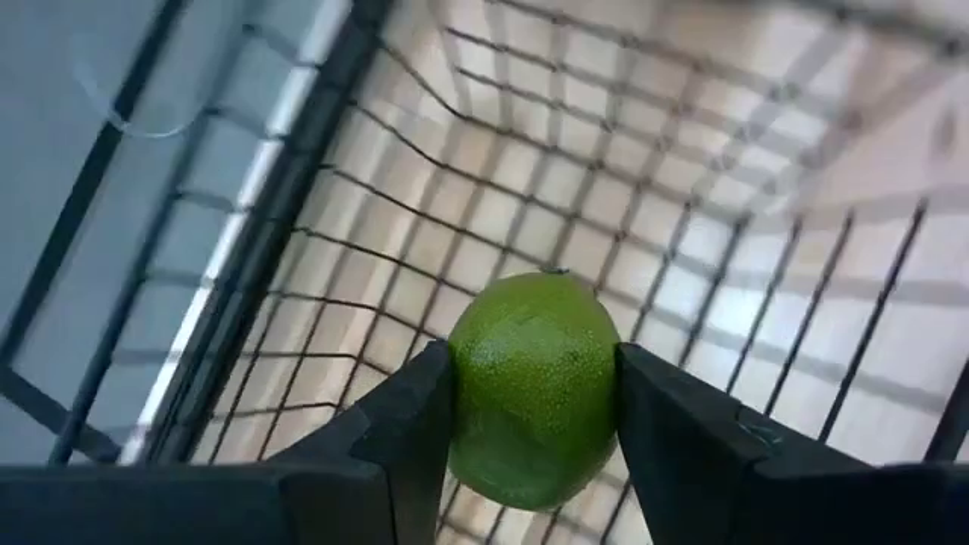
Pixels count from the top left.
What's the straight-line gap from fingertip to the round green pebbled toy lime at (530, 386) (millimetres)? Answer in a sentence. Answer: From the fingertips, the distance to the round green pebbled toy lime at (530, 386) comes to 14 millimeters.
